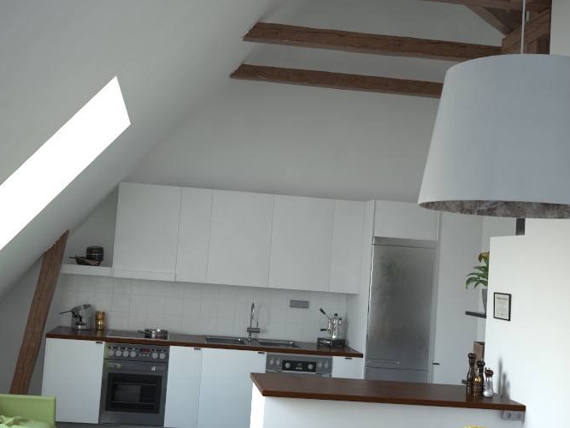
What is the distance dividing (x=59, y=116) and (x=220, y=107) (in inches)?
170

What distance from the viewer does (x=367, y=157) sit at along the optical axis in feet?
26.3

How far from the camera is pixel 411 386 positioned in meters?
5.32

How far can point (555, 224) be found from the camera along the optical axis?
472 cm

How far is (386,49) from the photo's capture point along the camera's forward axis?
6.26 m

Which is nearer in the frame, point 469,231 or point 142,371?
point 142,371

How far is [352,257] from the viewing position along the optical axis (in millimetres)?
7463

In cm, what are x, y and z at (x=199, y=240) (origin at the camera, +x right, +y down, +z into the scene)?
(-82, 25, 725)

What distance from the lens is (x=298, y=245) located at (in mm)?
7391

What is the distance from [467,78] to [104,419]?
5.18 meters

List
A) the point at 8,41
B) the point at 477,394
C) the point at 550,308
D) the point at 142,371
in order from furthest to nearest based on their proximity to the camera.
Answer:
the point at 142,371, the point at 477,394, the point at 550,308, the point at 8,41

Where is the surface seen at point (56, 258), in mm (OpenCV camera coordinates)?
(-2105, 407, 6885)

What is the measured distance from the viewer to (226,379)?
693 centimetres

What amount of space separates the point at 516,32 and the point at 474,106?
3153 millimetres

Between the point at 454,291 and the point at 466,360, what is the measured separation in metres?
0.66

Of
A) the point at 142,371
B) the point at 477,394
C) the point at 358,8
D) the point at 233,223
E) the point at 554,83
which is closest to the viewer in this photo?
the point at 554,83

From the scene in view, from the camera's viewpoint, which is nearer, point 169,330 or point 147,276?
point 147,276

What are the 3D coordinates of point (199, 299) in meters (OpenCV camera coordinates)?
(-0.87, 0.86, 7.67)

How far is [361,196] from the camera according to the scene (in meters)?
7.99

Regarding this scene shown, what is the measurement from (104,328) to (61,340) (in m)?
0.71

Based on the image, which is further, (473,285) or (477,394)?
(473,285)

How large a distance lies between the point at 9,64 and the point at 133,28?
965mm

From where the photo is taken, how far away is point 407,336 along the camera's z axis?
718 cm
